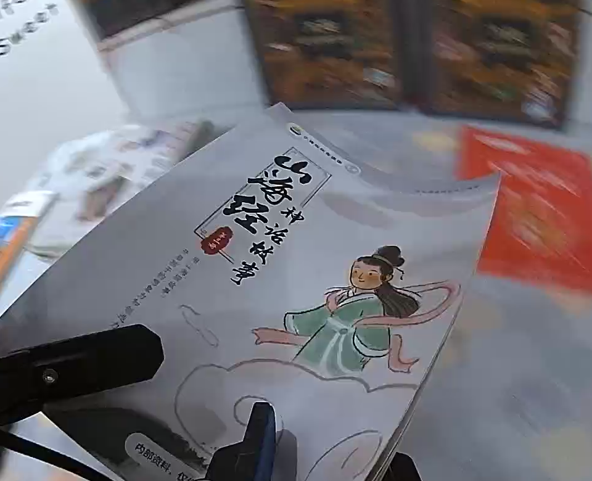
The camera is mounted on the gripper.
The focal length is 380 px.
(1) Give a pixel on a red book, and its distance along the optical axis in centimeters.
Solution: (550, 217), 30 cm
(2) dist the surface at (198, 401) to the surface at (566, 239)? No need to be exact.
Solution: 33 cm
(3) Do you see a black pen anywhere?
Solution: no
